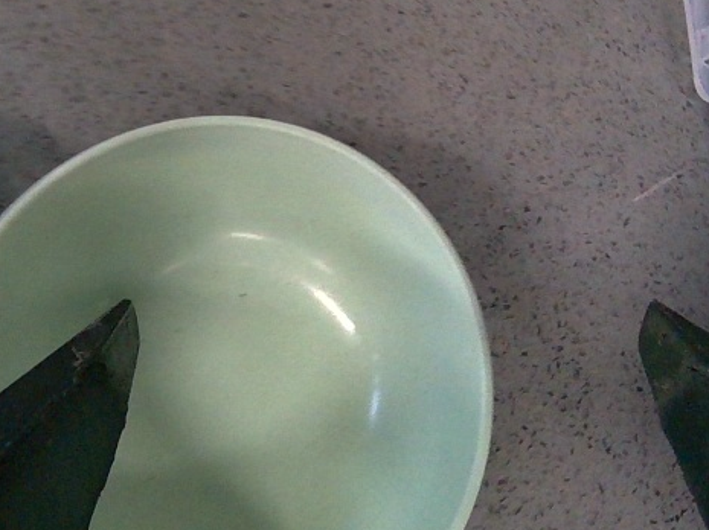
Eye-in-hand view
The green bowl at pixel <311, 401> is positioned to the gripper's left.
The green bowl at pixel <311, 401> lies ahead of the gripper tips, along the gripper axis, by 50 millimeters.
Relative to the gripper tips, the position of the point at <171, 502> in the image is lower.
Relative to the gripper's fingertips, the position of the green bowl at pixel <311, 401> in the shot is lower.
